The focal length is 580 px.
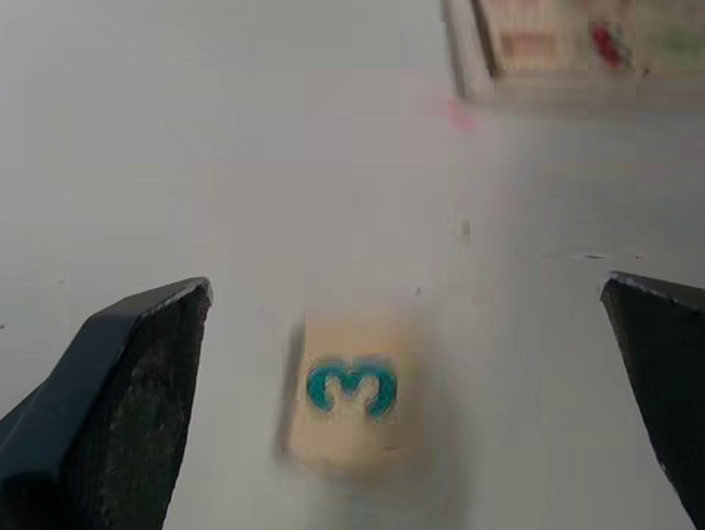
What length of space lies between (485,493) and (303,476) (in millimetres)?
41

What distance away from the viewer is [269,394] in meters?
0.146

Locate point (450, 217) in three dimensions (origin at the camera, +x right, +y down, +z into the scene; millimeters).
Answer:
(31, -15, 184)

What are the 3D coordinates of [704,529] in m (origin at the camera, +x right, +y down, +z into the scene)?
(0.046, 0.035, 0.077)

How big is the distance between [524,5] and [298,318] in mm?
194

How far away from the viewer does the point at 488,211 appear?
18.6cm

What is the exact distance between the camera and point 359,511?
13.0cm

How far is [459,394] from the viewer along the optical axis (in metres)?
0.147

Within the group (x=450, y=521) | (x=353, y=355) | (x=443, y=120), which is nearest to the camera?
(x=450, y=521)

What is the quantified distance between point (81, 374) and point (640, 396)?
0.268 ft

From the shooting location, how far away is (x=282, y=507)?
13.0 centimetres

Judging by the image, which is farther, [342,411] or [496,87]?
[496,87]

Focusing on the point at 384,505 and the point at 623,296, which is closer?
the point at 623,296

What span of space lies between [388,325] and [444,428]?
31 millimetres

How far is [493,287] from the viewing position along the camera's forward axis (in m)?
0.167

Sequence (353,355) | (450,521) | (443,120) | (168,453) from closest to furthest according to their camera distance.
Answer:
1. (168,453)
2. (450,521)
3. (353,355)
4. (443,120)

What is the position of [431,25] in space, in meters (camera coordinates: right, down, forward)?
(0.035, -0.107, 0.253)

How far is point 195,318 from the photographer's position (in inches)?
3.82

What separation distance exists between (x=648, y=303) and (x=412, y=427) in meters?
0.069

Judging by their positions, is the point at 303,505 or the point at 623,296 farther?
the point at 303,505

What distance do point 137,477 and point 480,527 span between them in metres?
0.085

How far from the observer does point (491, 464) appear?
0.137 metres

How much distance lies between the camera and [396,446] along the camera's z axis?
0.456 feet
